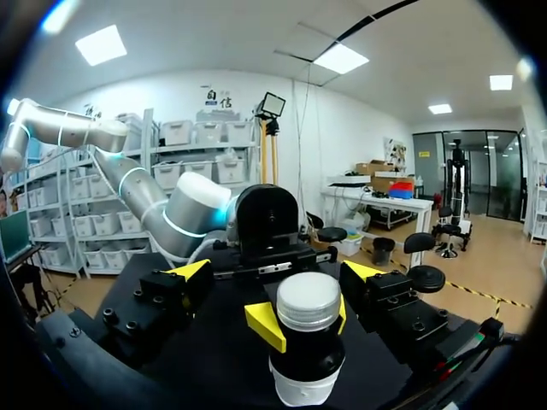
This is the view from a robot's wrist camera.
Query: Could you work out the distance between the point at x=392, y=199 and the spot at x=309, y=300?
Result: 1.91m.
Query: How far does the point at x=289, y=128 lie from the point of view of this shot?
Result: 2.44m.
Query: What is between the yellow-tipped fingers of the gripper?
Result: A round container with a whitish lid
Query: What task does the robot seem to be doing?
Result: Gripping or handling a small object
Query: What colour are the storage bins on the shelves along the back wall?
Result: The storage bins are white.
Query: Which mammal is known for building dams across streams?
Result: The beaver is known for building dams across streams.
